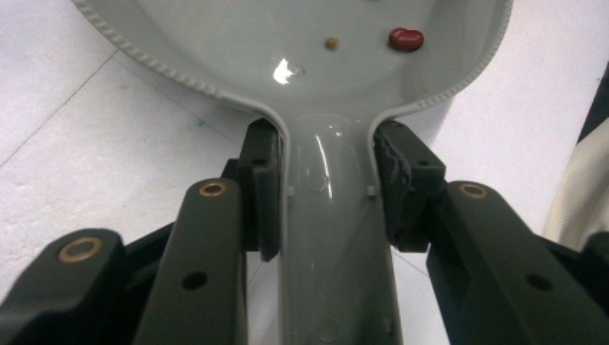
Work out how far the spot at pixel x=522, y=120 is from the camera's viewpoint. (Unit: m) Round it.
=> 0.16 m
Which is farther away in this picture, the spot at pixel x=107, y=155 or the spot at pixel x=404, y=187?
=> The spot at pixel x=107, y=155
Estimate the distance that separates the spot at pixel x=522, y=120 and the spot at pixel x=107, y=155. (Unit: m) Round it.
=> 0.19 m
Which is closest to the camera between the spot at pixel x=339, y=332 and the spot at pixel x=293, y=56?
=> The spot at pixel x=339, y=332
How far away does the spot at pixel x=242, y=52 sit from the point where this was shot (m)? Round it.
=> 0.12 m
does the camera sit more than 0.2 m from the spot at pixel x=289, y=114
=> No
